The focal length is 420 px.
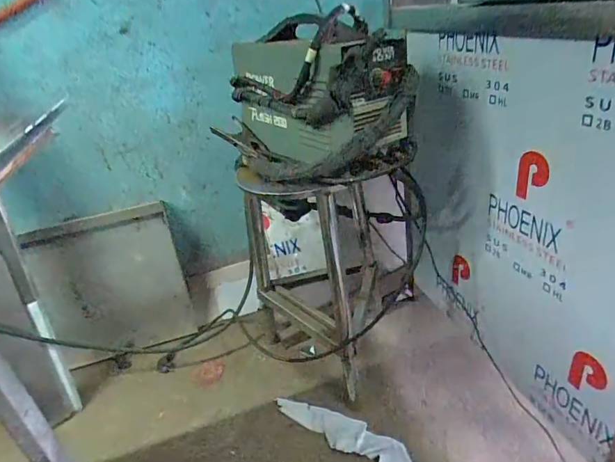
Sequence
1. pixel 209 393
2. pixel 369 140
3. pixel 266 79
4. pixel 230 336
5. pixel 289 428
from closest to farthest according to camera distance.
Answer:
pixel 369 140, pixel 266 79, pixel 289 428, pixel 209 393, pixel 230 336

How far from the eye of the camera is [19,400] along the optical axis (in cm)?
63.9

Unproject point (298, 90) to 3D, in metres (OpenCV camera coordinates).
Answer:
(-0.015, -0.246, 0.727)

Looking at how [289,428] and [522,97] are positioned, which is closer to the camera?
[522,97]

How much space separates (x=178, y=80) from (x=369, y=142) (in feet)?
2.44

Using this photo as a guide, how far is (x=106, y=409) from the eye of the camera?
1.13m

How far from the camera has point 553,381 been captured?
2.599ft

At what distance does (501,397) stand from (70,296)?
48.87 inches

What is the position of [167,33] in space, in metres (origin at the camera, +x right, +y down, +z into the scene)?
(-0.385, -0.545, 1.154)

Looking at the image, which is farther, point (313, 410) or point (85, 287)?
point (85, 287)

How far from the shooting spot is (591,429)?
0.73 m

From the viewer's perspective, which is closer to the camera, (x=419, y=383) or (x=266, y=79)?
(x=266, y=79)

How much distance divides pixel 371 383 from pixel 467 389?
24.4 cm

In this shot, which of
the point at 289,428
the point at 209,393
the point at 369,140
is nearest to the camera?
the point at 369,140

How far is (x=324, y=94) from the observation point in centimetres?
68.6

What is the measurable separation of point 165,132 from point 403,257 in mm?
783

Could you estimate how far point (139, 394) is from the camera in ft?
3.80

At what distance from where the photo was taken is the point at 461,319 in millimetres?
1070

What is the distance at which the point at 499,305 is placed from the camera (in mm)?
890

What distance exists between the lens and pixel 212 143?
1250 millimetres

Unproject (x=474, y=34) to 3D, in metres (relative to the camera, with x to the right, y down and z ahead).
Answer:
(0.293, -0.344, 0.723)

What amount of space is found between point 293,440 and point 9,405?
0.58 metres

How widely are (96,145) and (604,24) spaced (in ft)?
3.90
